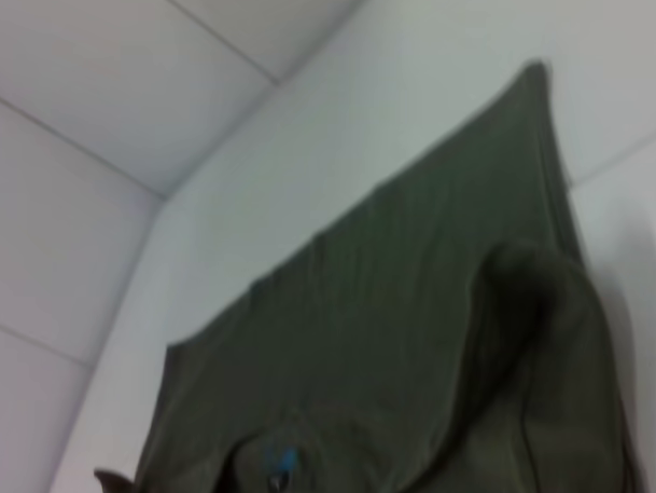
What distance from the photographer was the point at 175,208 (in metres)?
1.18

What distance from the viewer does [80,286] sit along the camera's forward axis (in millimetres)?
1096

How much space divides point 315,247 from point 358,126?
0.15 metres

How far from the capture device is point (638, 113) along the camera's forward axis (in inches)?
14.29

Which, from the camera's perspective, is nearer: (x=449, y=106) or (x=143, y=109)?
(x=449, y=106)

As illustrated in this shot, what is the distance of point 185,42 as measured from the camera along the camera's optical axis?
99.6 centimetres

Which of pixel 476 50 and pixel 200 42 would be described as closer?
pixel 476 50

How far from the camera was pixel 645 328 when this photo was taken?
289 millimetres

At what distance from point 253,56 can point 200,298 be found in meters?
0.40

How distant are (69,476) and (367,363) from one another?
1.937ft

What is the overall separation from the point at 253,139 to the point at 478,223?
24.50 inches

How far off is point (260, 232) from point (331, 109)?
0.17 m

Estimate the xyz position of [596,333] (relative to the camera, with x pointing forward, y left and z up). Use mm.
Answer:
(281, -115, -37)

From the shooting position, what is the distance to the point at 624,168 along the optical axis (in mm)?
349

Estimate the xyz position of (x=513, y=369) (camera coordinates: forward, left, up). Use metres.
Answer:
(0.322, -0.091, -0.060)

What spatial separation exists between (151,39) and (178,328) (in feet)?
1.53

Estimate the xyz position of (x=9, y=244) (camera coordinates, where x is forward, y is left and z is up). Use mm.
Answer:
(1052, 506, 3)

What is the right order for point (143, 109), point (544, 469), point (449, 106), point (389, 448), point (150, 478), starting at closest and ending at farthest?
point (544, 469)
point (389, 448)
point (449, 106)
point (150, 478)
point (143, 109)

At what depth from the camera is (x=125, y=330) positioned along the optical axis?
1.01 meters

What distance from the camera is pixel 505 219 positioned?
405 millimetres

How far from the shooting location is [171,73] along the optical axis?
1.04m

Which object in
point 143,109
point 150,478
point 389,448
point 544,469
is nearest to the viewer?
point 544,469

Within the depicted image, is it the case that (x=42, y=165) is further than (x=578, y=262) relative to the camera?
Yes
